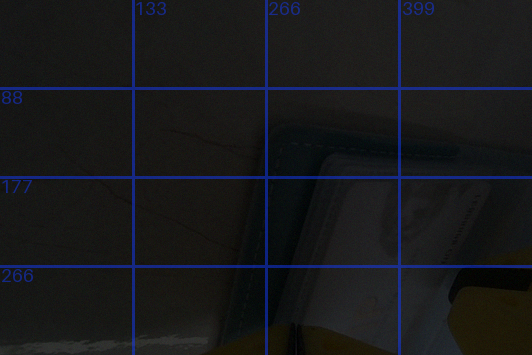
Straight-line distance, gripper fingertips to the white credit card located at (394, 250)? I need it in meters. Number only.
0.035
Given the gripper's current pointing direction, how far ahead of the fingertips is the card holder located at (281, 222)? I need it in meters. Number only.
0.007
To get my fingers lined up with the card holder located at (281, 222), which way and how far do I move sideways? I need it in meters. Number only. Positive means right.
-0.004
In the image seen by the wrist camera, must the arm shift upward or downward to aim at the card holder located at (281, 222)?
up
